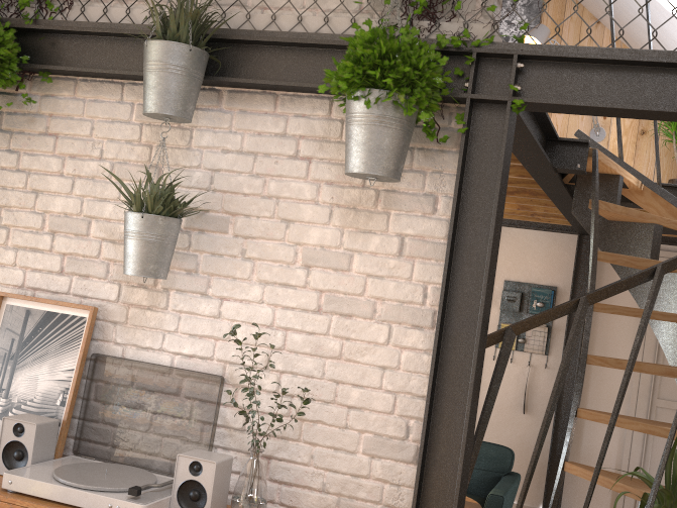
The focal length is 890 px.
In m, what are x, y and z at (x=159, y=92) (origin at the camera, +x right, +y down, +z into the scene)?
(-0.57, -0.52, 2.88)

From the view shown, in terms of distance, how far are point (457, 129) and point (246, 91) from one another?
0.78 m

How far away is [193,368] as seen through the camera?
3.06 metres

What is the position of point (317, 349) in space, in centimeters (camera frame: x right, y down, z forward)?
(-7, 31, 292)

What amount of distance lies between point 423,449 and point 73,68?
1.79 meters

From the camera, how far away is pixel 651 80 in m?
2.60

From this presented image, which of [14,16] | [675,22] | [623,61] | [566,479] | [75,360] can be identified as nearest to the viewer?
[623,61]

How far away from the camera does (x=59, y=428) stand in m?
3.10

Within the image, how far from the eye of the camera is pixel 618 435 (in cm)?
706

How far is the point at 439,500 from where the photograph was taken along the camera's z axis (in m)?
2.72

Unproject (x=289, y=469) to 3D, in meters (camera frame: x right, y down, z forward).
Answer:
(-0.16, 0.70, 2.93)

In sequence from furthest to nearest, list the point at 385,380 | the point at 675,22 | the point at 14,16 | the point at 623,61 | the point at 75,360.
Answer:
the point at 675,22, the point at 14,16, the point at 75,360, the point at 385,380, the point at 623,61

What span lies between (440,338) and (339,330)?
1.16 ft

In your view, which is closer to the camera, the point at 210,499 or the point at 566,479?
the point at 210,499

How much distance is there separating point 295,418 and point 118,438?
65 cm

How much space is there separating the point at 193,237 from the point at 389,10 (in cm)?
101

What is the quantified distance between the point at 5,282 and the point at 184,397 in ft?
2.79

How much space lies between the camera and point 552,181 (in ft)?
14.1

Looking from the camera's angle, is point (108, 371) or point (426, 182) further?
point (108, 371)

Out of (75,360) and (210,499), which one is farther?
(75,360)

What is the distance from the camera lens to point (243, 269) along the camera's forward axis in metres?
3.03

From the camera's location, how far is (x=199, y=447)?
3.00 metres

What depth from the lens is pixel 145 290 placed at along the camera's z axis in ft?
10.3
